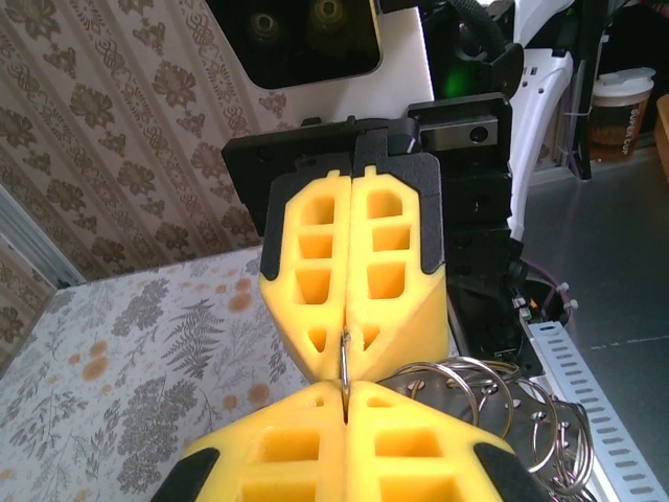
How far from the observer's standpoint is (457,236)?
0.507 feet

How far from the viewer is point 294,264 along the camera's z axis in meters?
0.11

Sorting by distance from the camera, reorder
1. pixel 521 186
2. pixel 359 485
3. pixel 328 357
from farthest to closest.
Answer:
pixel 521 186 > pixel 328 357 > pixel 359 485

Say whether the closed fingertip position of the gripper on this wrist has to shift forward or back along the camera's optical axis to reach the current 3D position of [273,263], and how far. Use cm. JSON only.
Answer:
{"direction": "forward", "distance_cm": 2.0}

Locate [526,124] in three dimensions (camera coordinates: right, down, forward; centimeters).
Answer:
(19.0, -12.8, 40.9)

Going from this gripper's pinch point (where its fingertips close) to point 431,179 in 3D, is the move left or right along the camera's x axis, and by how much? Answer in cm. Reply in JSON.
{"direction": "right", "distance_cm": 2.5}

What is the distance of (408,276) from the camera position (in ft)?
0.34

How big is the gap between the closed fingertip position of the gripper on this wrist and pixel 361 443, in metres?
0.03

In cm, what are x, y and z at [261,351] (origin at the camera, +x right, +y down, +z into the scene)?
(-10.8, 14.2, 57.5)

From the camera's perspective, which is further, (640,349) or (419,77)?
(640,349)

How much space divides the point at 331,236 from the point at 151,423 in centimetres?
53.1

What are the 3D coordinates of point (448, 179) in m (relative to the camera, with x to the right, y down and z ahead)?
(0.040, -0.026, 0.145)

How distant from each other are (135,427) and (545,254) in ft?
2.02

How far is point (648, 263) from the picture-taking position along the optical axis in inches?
21.28

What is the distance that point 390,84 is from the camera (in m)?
0.14

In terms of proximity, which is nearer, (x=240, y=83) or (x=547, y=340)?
(x=547, y=340)

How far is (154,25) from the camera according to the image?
1.874ft

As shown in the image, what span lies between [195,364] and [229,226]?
0.31 m

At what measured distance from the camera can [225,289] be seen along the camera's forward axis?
2.275ft

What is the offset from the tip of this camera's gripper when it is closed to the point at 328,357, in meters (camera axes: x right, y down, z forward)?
(-0.004, -0.009, 0.003)

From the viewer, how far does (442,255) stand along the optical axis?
103mm

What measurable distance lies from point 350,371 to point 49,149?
792 mm

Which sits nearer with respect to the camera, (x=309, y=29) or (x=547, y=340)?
(x=309, y=29)

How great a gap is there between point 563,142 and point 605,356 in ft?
1.34

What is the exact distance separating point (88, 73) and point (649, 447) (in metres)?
0.84

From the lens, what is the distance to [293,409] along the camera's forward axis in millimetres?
77

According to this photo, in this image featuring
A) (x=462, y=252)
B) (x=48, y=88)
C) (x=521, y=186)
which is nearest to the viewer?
(x=462, y=252)
